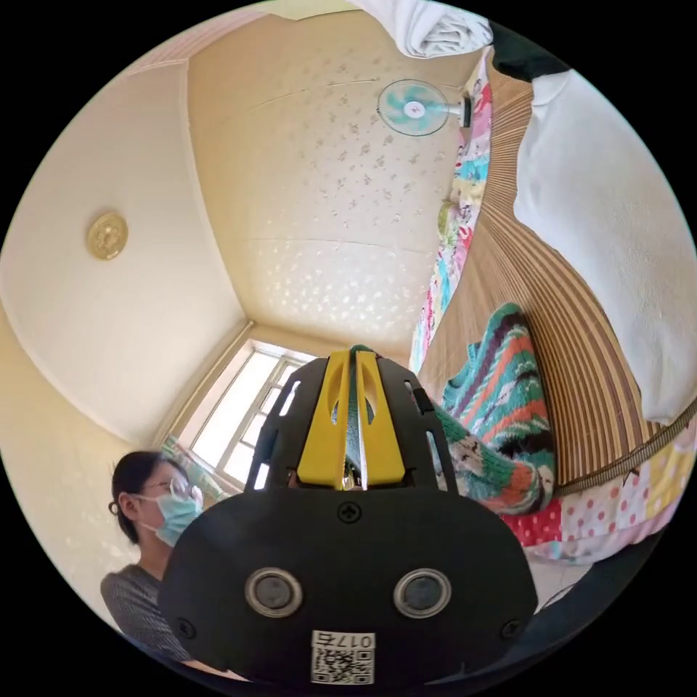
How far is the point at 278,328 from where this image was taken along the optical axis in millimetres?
3103

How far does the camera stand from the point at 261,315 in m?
2.980

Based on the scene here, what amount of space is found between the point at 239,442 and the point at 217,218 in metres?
2.757

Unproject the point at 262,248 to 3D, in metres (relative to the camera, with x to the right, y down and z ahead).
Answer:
(-0.982, -1.218, 2.011)

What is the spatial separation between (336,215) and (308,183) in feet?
1.248

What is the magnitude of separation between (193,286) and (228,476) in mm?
2352

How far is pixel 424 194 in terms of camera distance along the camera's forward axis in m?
1.178

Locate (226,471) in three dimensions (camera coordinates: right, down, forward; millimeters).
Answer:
(-1469, 1379, 1972)

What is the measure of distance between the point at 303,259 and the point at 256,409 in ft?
6.395

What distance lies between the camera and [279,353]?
301.8 centimetres

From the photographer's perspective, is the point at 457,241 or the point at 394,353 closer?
the point at 457,241

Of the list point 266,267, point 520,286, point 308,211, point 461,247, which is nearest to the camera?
point 520,286

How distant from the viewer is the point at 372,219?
4.844 ft

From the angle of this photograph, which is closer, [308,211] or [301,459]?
[301,459]

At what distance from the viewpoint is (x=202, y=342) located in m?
2.508

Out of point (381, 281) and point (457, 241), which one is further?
point (381, 281)

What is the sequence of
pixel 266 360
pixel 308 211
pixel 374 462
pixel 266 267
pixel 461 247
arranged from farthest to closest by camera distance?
pixel 266 360, pixel 266 267, pixel 308 211, pixel 461 247, pixel 374 462

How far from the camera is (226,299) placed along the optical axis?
2.670 metres

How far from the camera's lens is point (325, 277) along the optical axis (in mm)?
2098

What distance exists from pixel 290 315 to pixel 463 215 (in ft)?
7.918

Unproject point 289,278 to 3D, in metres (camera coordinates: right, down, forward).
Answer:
(-0.706, -0.919, 2.254)

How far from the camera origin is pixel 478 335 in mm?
513

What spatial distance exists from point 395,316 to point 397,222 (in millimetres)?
1005
